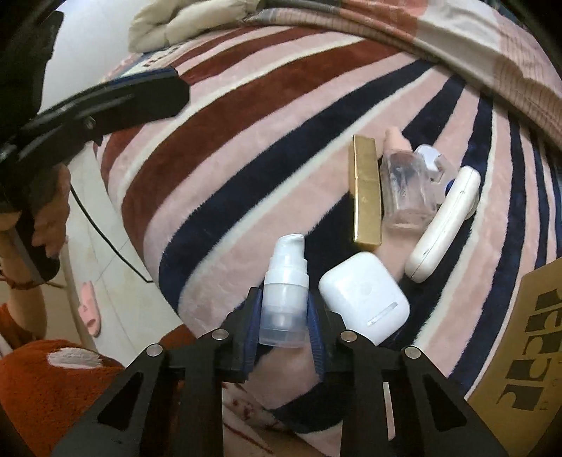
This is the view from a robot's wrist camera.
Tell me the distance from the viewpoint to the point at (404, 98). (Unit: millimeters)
179 millimeters

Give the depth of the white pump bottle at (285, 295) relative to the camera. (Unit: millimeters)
107 millimeters

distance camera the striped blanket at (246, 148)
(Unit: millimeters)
165 millimeters

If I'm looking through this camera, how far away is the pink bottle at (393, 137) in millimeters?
139 millimeters

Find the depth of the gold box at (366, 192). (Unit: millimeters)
128 millimeters

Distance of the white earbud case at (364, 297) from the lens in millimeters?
103 millimeters

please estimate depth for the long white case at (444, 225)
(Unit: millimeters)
95 millimeters

